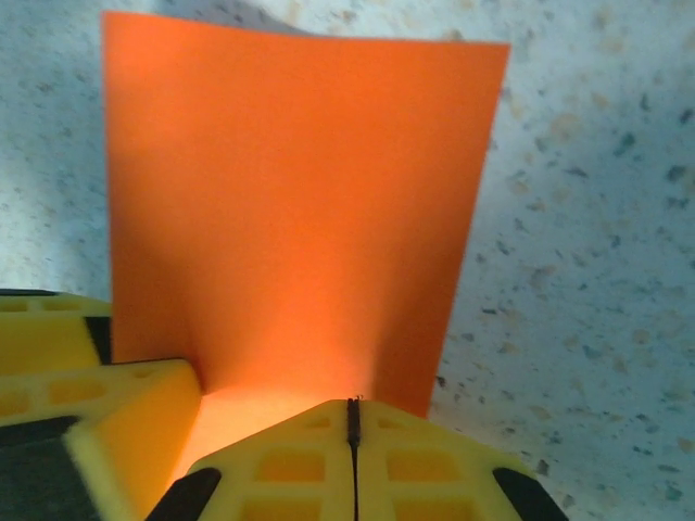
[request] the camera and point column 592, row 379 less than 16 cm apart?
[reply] yes
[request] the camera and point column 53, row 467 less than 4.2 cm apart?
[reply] no
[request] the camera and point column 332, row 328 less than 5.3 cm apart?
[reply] no
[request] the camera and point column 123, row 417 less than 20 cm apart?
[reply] yes
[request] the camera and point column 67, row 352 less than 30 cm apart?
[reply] yes
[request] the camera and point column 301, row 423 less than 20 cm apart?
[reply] yes
